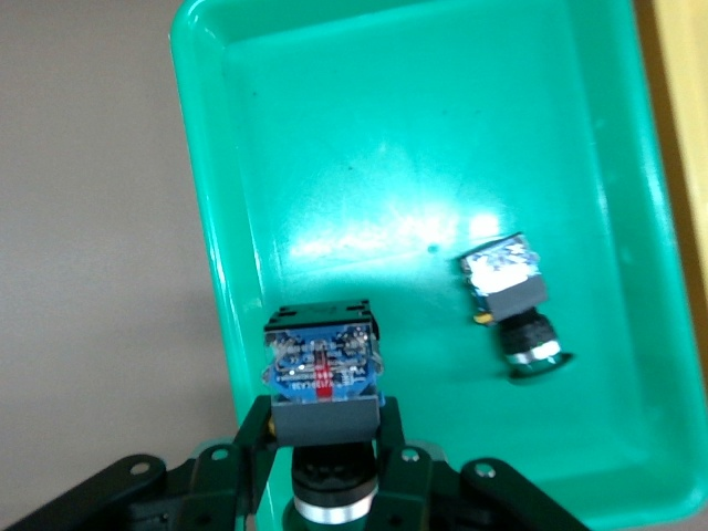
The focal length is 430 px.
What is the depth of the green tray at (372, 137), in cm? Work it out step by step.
Actual size ≈ 25.1 cm
Edge pixels: (217, 296), (670, 218)
Apparent size = sqrt((670 - 217)^2 + (296 - 218)^2) = 460 px
Distance = focal length * actual size / apparent size = 430 * 25.1 / 460 = 23.5 cm
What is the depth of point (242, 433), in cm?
13.1
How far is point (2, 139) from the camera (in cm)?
26.9
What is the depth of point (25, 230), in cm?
26.8
